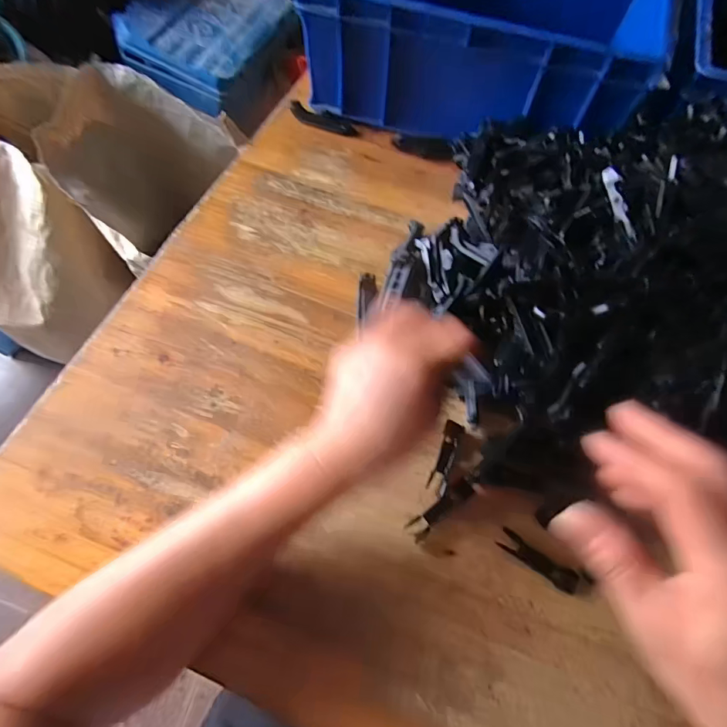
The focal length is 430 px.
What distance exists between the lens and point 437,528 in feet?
0.99

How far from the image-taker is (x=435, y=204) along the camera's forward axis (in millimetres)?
449

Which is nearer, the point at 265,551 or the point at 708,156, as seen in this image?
the point at 265,551

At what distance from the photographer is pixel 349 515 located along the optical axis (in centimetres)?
30.3

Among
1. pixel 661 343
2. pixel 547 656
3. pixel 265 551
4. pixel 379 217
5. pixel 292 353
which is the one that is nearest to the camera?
pixel 265 551

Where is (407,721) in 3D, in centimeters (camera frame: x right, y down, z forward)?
(2.6, 20.7, 25.1)

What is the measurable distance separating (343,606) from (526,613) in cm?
11.8

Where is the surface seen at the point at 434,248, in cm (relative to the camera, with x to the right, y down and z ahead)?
(6.6, -10.6, 39.9)

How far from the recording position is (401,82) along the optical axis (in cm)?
44.4

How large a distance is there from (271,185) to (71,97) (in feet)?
1.62

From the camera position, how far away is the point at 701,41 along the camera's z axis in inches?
14.87

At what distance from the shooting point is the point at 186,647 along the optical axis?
240 millimetres

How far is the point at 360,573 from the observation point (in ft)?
0.95

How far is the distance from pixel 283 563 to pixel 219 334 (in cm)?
18.9

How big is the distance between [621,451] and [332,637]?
0.20 metres

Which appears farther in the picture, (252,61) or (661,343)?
(252,61)

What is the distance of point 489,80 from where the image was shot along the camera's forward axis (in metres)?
0.41

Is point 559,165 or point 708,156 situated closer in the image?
point 708,156

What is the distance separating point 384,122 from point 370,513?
1.367 feet

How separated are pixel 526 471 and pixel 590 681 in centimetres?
12.7

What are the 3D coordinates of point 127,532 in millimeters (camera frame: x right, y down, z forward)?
(-161, 115, 297)

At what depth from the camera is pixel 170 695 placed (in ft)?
2.89

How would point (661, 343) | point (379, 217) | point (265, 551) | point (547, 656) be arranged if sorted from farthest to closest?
1. point (379, 217)
2. point (661, 343)
3. point (547, 656)
4. point (265, 551)
